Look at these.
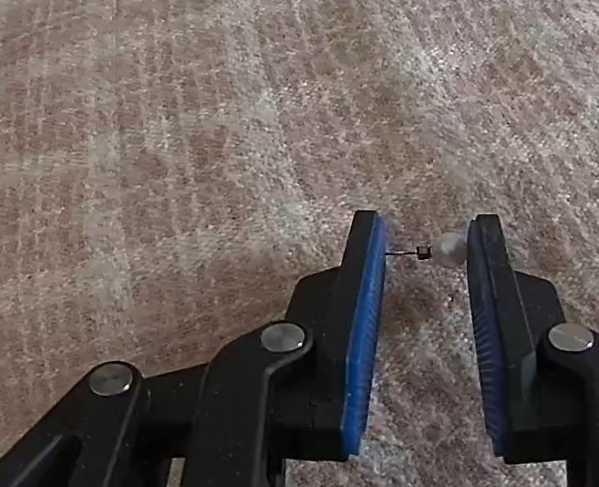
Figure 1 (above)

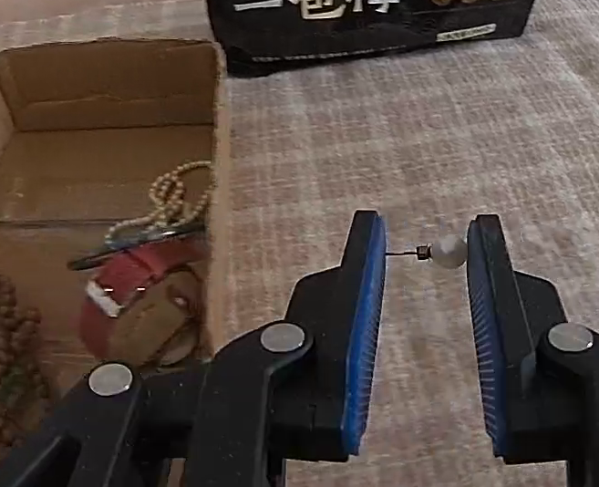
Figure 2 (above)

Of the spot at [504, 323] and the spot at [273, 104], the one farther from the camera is the spot at [273, 104].
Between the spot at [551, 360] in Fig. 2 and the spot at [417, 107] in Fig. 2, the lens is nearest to the spot at [551, 360] in Fig. 2.
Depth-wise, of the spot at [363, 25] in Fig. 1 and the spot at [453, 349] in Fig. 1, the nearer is the spot at [453, 349] in Fig. 1.
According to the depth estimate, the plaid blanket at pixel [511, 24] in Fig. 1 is 0.17 meters from the camera.
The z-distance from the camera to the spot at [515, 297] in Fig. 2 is 0.09 meters.
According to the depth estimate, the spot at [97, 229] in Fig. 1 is 0.14 meters from the camera.
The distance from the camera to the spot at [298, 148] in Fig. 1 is 0.15 meters.
